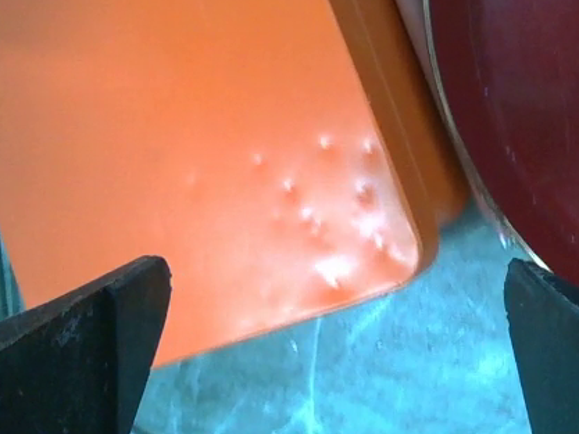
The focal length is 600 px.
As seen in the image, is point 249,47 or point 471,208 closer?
point 249,47

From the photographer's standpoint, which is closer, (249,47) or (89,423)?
(89,423)

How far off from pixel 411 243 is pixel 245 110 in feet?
0.249

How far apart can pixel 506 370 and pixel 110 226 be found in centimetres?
17.4

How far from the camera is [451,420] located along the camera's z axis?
0.256 metres

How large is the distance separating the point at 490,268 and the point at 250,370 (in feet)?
0.453

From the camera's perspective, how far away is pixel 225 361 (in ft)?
1.058

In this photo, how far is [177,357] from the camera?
0.248 m

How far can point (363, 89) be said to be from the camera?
0.619 ft

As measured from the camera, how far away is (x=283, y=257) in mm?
214

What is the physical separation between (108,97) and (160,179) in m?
0.041

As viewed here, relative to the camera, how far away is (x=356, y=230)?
0.197 meters

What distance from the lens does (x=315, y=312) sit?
211 millimetres

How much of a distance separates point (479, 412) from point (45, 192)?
21.2cm

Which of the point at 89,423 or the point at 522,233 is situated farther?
the point at 522,233

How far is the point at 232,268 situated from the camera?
0.227 meters

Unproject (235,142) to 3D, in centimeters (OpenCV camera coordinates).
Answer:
(-1.9, -2.7, 21.8)

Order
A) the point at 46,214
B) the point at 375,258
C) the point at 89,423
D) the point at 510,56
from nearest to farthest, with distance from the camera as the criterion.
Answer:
the point at 89,423 → the point at 375,258 → the point at 510,56 → the point at 46,214

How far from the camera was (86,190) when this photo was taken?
10.39 inches

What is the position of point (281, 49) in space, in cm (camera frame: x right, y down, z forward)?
(-0.2, -5.7, 20.3)

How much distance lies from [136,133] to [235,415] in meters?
0.161

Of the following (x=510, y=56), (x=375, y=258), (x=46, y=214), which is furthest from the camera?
(x=46, y=214)

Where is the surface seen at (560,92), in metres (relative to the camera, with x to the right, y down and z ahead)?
(0.102, -0.047, 0.214)
